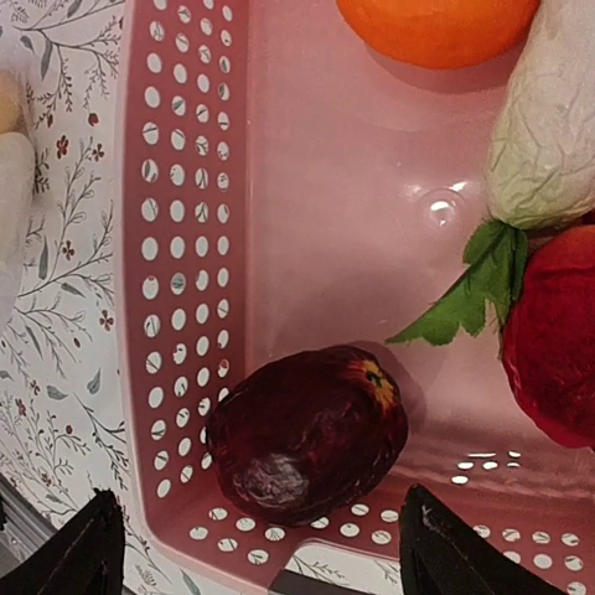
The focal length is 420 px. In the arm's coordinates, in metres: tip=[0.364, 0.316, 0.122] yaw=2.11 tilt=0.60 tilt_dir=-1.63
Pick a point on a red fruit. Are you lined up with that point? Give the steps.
Red fruit: pixel (306, 436)
Going straight down, the gripper lands at: (329, 436)
Gap right in the picture ≈ -0.008 m
Gap up in the picture ≈ -0.001 m
Picture right, in the arm's axes = (cos(yaw), sin(yaw)) = (cos(2.11), sin(2.11)) = (-0.513, 0.858)
Picture up, in the arm's axes = (-sin(yaw), cos(yaw)) = (-0.858, -0.513)
Move = gap right · picture right + gap up · picture up = -0.008 · (-0.513, 0.858) + (-0.001) · (-0.858, -0.513) = (0.005, -0.006) m
Target = tip + move = (0.364, 0.316) + (0.005, -0.006) = (0.369, 0.310) m
Length of the move = √(0.005² + (-0.006)²) = 0.008 m
Lined up (within 0.02 m)? 0.008 < 0.02, so yes
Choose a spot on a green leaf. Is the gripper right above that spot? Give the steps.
Green leaf: pixel (496, 248)
Going straight down, the gripper lands at: (329, 436)
Gap right in the picture ≈ 0.052 m
Gap up in the picture ≈ 0.061 m
Picture right, in the arm's axes = (cos(yaw), sin(yaw)) = (cos(2.11), sin(2.11)) = (-0.513, 0.858)
Picture up, in the arm's axes = (-sin(yaw), cos(yaw)) = (-0.858, -0.513)
Move = gap right · picture right + gap up · picture up = 0.052 · (-0.513, 0.858) + 0.061 · (-0.858, -0.513) = (-0.079, 0.013) m
Target = tip + move = (0.364, 0.316) + (-0.079, 0.013) = (0.285, 0.329) m
Length of the move = √((-0.079)² + 0.013²) = 0.080 m
Lined up (within 0.02 m)? 0.080 ≥ 0.02, so no
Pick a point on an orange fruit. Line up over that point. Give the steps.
Orange fruit: pixel (430, 34)
Going straight down, the gripper lands at: (329, 436)
Gap right in the picture ≈ 0.034 m
Gap up in the picture ≈ 0.136 m
Picture right, in the arm's axes = (cos(yaw), sin(yaw)) = (cos(2.11), sin(2.11)) = (-0.513, 0.858)
Picture up, in the arm's axes = (-sin(yaw), cos(yaw)) = (-0.858, -0.513)
Move = gap right · picture right + gap up · picture up = 0.034 · (-0.513, 0.858) + 0.136 · (-0.858, -0.513) = (-0.134, -0.041) m
Target = tip + move = (0.364, 0.316) + (-0.134, -0.041) = (0.230, 0.275) m
Length of the move = √((-0.134)² + (-0.041)²) = 0.140 m
Already lined up (within 0.02 m)? 0.140 ≥ 0.02, so no
